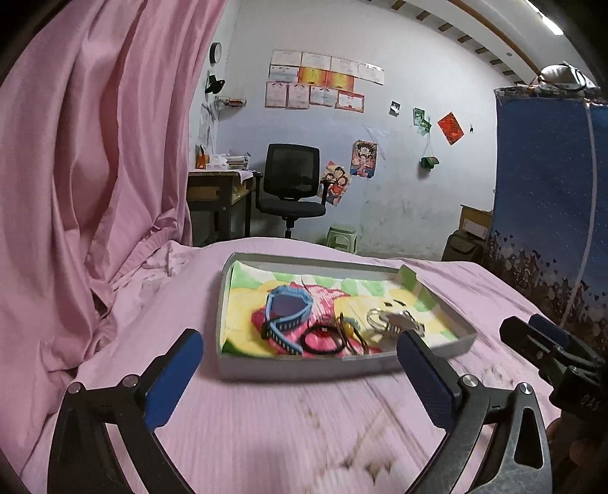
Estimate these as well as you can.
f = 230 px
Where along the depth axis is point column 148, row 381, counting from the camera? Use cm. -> 6.2 centimetres
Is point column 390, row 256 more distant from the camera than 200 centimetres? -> yes
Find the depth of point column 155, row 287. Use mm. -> 522 millimetres
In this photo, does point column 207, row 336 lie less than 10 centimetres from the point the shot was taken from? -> no
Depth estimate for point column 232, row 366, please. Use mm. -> 176 millimetres
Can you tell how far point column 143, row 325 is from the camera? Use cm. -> 23.2 centimetres
